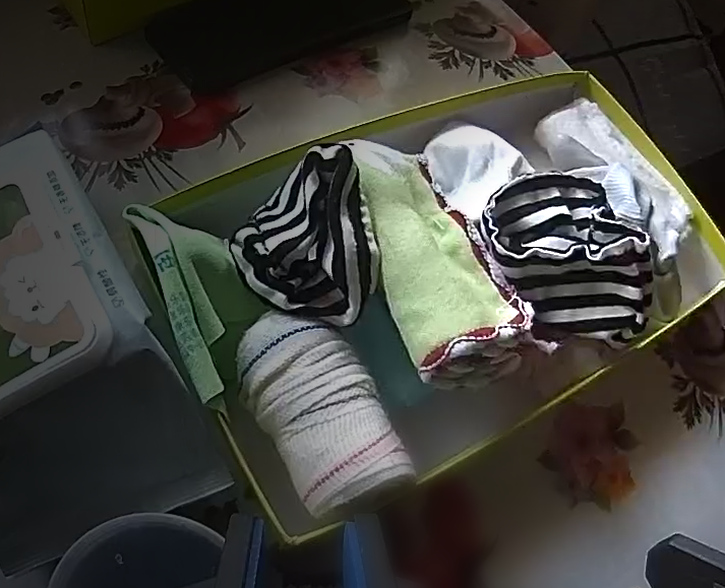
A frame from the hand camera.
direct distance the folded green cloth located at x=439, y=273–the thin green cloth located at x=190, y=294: 91mm.
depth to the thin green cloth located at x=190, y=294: 225mm.
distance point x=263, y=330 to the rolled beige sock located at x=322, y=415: 40mm.
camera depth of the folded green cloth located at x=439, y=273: 224mm.
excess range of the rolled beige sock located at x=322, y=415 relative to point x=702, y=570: 99mm.
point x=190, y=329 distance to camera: 214mm.
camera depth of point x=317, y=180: 234mm.
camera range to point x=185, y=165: 312mm.
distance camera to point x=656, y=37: 675mm.
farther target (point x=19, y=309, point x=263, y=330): Point x=263, y=330.
